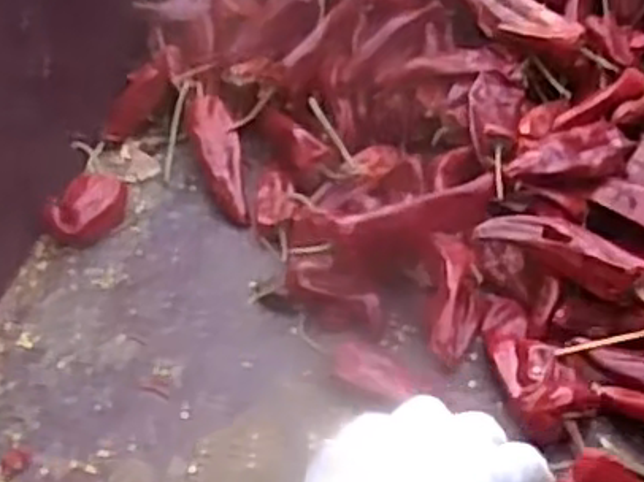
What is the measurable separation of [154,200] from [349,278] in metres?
0.175

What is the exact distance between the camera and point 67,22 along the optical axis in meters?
0.652

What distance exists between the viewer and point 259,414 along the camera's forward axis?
513mm

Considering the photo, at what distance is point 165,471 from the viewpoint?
49.3cm

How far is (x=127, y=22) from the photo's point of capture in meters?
0.702

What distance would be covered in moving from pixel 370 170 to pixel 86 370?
0.203 meters

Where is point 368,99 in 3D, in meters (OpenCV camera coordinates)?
(0.030, -0.089, 0.644)

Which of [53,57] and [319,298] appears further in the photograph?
[53,57]

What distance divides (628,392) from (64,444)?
0.929 ft

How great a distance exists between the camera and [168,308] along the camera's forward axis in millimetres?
583

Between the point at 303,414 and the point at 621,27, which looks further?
the point at 621,27

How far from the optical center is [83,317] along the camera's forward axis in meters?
0.583

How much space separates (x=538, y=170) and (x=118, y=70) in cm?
30.8

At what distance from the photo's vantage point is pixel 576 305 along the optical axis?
1.652 ft

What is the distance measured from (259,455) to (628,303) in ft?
0.653

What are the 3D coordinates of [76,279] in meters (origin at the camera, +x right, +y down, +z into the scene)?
(-0.143, 0.024, 0.606)

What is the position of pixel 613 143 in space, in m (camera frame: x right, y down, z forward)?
(0.163, -0.055, 0.556)

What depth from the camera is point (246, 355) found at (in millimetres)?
545

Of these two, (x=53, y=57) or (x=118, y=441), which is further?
(x=53, y=57)

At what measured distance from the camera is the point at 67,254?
24.49 inches

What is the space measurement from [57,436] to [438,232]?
222 mm
